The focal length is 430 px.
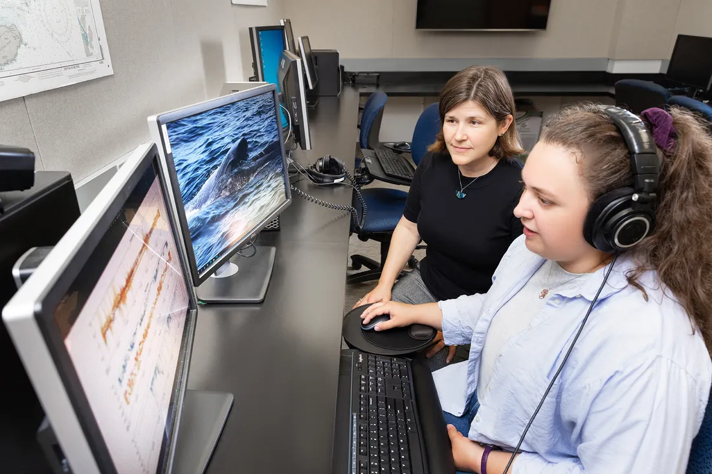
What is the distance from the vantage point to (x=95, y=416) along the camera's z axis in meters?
0.36

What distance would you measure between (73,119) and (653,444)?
4.30 feet

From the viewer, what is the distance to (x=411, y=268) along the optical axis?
8.39 feet

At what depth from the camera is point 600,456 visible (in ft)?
2.18

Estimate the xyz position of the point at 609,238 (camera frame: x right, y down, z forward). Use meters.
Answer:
(0.39, 0.00, 0.68)

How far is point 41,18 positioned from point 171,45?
746 millimetres

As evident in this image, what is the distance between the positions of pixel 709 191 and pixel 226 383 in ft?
2.86

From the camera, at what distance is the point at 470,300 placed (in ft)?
3.83

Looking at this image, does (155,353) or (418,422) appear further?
(418,422)

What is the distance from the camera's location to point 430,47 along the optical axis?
4.45m

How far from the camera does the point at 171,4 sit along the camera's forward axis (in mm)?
1635

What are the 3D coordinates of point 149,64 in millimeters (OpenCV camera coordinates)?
(-684, -569, 1435)

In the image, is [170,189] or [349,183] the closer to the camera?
[170,189]

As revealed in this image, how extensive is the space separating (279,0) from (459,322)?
12.4 ft

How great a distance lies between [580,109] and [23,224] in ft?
2.91

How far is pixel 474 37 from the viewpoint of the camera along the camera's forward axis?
4426 millimetres

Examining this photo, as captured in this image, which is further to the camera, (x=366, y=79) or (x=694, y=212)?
(x=366, y=79)

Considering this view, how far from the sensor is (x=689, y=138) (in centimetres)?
67

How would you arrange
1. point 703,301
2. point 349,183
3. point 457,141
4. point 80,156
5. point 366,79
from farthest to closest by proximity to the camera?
point 366,79 > point 349,183 > point 457,141 > point 80,156 > point 703,301

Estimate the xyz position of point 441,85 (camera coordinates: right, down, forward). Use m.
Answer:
(0.85, -1.52, 4.36)

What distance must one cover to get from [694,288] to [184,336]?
798 mm

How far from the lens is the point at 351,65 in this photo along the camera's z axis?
4512 millimetres

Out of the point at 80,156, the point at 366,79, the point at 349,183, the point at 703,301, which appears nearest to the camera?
the point at 703,301
